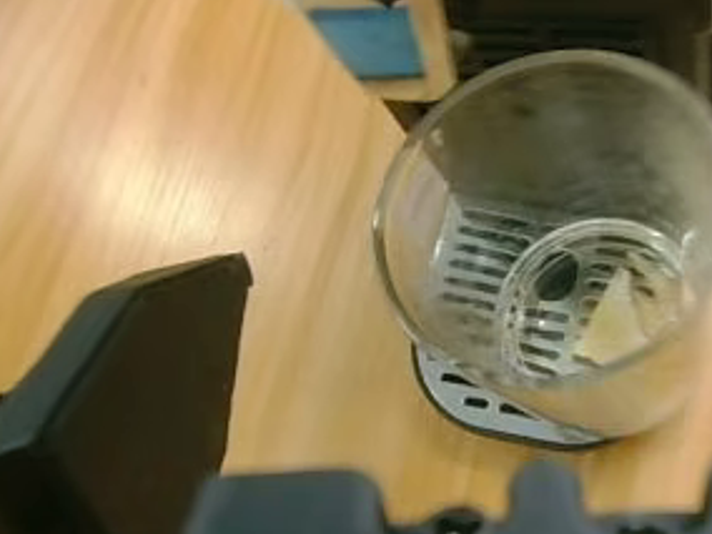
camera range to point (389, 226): 154mm
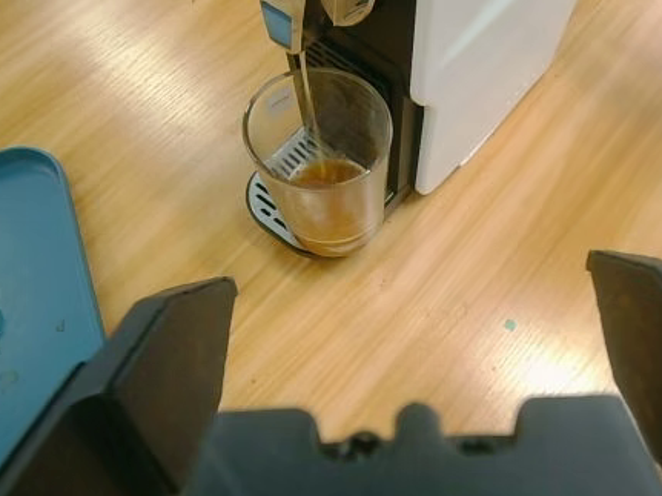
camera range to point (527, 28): 284mm
